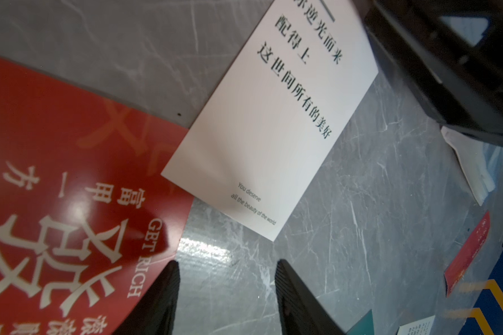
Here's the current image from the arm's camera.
To swap the red card located at (76, 214) and the white card located at (248, 156), which way should someone at the camera slide the white card located at (248, 156), right or left? left
If the white card located at (248, 156) were pushed straight away from the red card located at (76, 214), which way would it move from the camera's view, right or left? right
